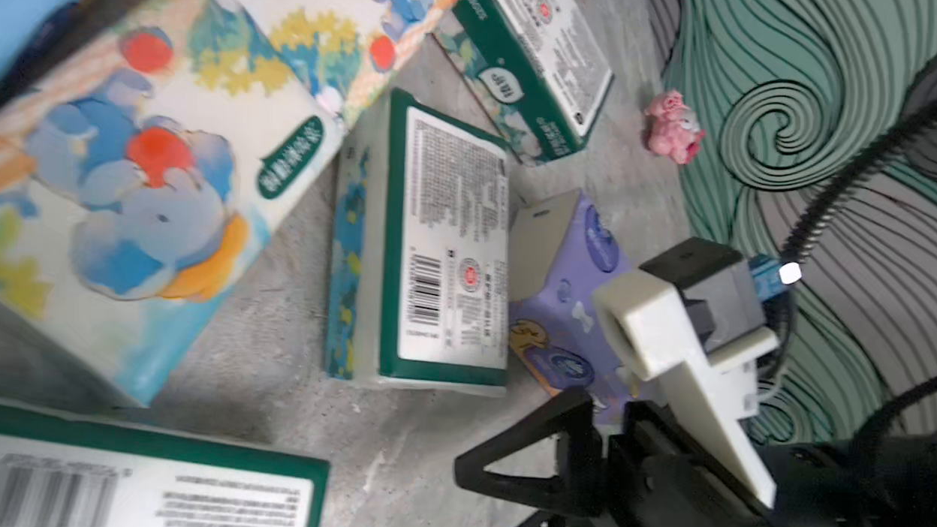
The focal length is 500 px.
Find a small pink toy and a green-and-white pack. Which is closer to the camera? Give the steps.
Small pink toy: pixel (676, 133), depth ≈ 53.0 cm
Green-and-white pack: pixel (516, 36), depth ≈ 33.2 cm
Depths: 33.2 < 53.0
Closer to the camera: green-and-white pack
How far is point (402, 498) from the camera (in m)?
0.307
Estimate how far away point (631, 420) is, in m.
0.270
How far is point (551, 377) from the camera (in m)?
0.374
